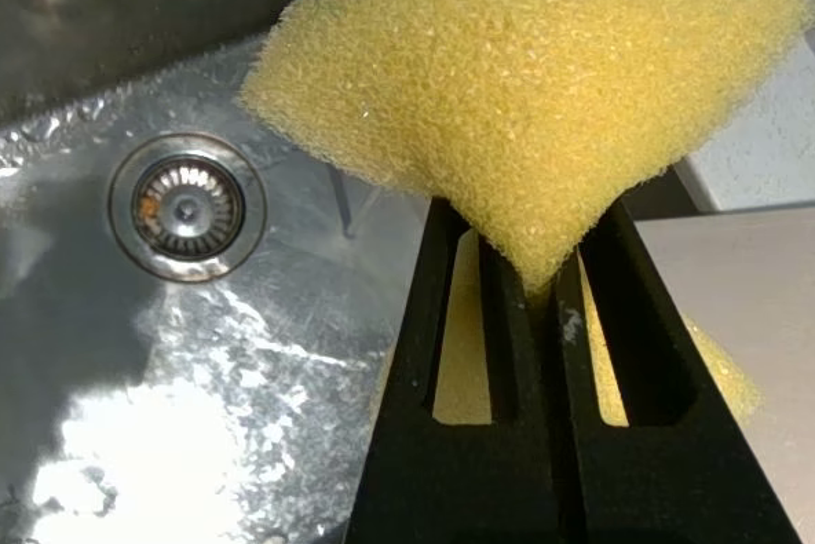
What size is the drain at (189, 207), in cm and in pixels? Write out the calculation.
Physical span ≈ 10.8 cm
Endpoints: (110, 207), (265, 207)
Span in pixels = 265 - 110 = 155 px
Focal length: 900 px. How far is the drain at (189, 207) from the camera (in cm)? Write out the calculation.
Distance = focal length × physical span / span in pixels = 900 × 10.8 / 155 = 62.7 cm
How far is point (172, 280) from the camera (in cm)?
62.8
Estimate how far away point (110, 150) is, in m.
0.640
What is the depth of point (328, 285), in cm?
67.7
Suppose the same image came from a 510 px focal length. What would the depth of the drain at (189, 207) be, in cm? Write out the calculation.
Distance = focal length × physical span / span in pixels = 510 × 10.8 / 155 = 35.5 cm
